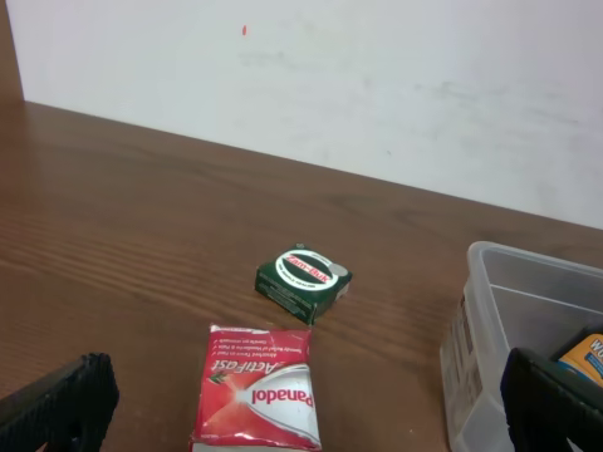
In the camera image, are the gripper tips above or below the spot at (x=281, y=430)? above
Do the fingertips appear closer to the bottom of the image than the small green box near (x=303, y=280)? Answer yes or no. yes
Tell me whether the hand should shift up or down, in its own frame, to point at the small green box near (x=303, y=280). down
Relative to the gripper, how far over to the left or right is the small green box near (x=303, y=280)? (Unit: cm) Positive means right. +0.3
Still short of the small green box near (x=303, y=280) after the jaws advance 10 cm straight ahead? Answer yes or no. yes
